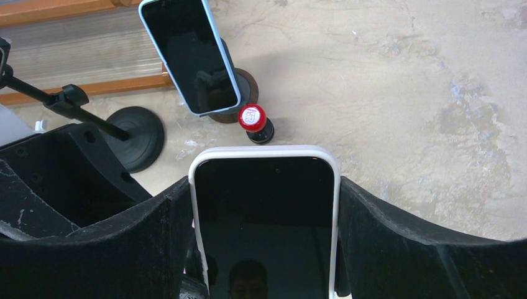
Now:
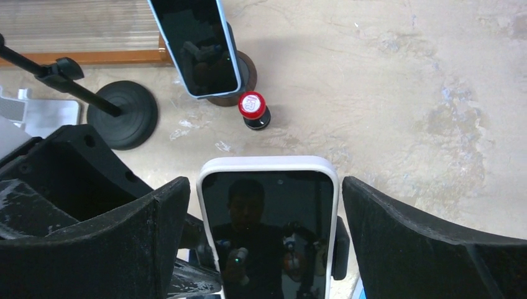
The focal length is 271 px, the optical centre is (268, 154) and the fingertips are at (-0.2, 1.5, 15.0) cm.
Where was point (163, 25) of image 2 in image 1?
[160, 48]
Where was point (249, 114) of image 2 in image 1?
[250, 126]
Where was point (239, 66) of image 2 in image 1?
[238, 81]
